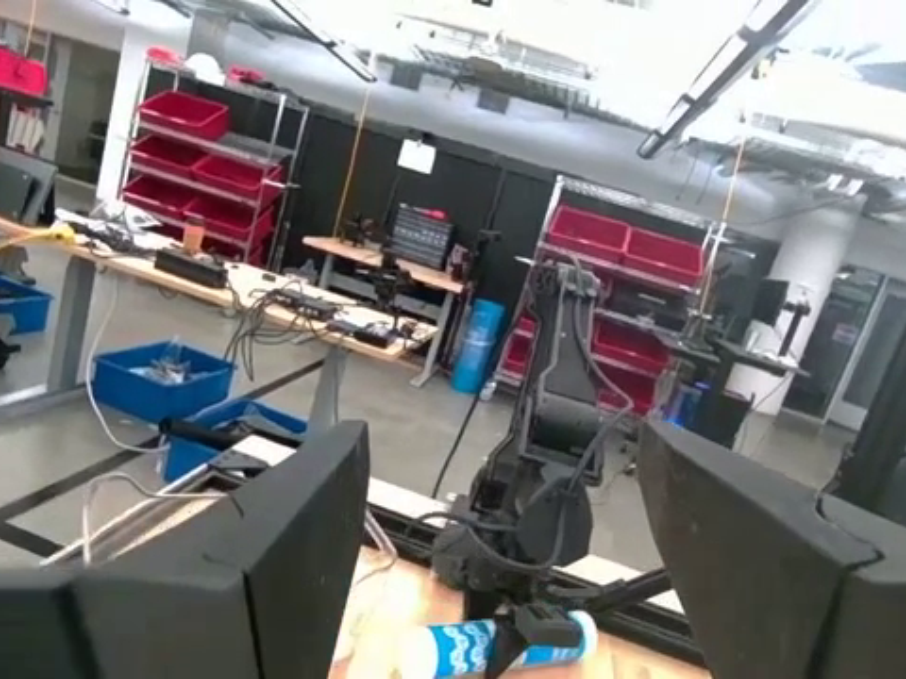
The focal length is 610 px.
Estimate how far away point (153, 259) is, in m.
2.232
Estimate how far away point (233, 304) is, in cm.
206.4
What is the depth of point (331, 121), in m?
4.713
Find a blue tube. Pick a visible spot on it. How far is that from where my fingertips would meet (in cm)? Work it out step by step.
Where the fingertips would meet: at (509, 451), depth ≈ 11.0 cm
Blue tube: at (470, 376), depth ≈ 452.4 cm
Forward = object depth - fingertip depth = 452.4 - 11.0 = 441.4 cm
Right of the fingertips ≈ 12.8 cm
Down from the fingertips ≈ 21.2 cm
Total distance = √(forward² + right² + down²) = √(441.4² + 12.8² + 21.2²) = 442.1 cm
